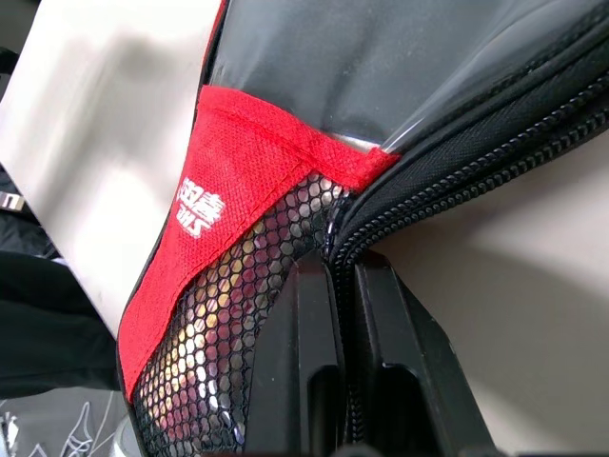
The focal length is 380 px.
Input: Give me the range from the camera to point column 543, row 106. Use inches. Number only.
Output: 2.5
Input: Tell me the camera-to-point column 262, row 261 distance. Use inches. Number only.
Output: 4.0
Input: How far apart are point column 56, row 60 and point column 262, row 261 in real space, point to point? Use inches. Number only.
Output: 15.7
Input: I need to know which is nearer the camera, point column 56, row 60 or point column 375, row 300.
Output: point column 375, row 300
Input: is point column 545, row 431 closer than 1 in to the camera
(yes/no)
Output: no
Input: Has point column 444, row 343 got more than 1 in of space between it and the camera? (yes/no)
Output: yes
